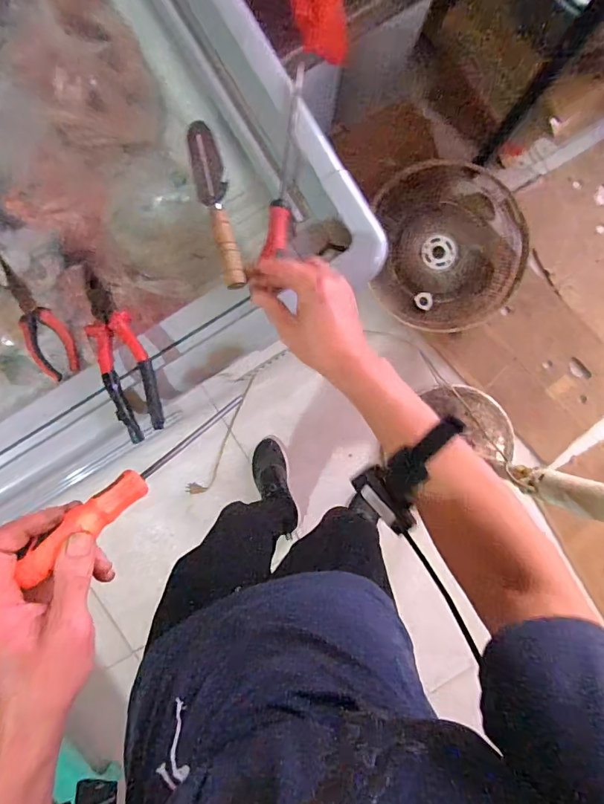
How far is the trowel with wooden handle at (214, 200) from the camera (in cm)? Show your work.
Endpoints: (198, 121), (232, 289)
Real size ≈ 20.0 cm
Size in pixels = √((232 − 198)² + (289 − 121)²) = 171 px
Focal length ≈ 460 px
Distance from the camera = focal length × real size ÷ size in pixels = 460 × 20.0 ÷ 171 = 53.8 cm
